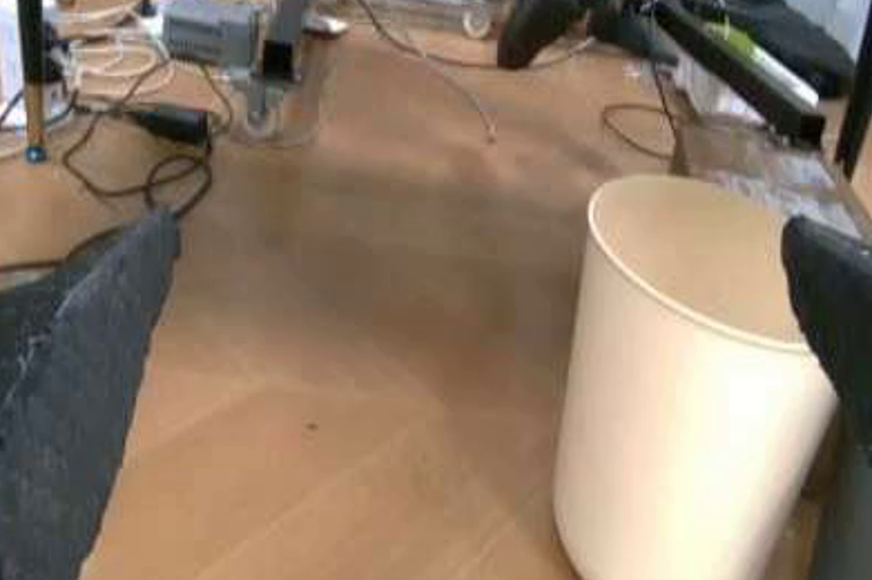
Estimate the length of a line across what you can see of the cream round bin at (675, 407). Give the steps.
Actual size ≈ 19.1 cm
Opposite edges: (567, 393), (823, 427)
Size in the image = √((823 − 567)² + (427 − 393)²) = 258 px
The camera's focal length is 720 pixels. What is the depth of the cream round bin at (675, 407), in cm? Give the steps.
Distance = focal length × actual size ÷ size in the image = 720 × 19.1 ÷ 258 = 53.3 cm
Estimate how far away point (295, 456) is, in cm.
72.5
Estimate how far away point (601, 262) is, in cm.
56.2
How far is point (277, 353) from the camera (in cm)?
84.4
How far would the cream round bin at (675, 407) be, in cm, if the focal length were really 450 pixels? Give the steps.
Distance = focal length × actual size ÷ size in the image = 450 × 19.1 ÷ 258 = 33.3 cm
